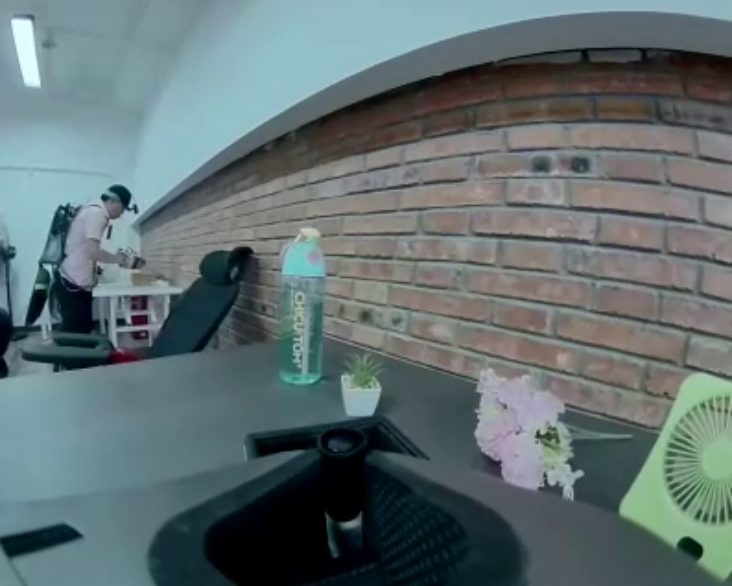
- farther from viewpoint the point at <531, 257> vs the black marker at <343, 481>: point at <531, 257>
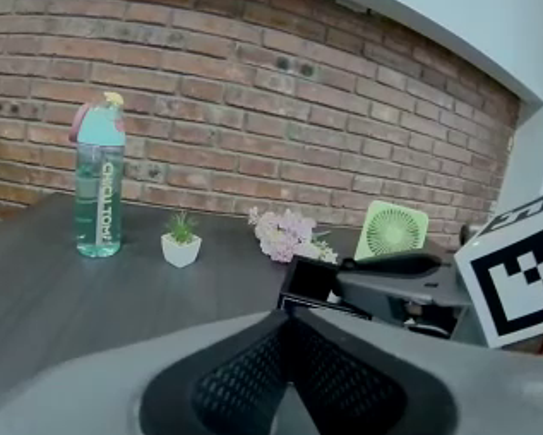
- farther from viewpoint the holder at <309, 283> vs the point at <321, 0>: point at <321, 0>
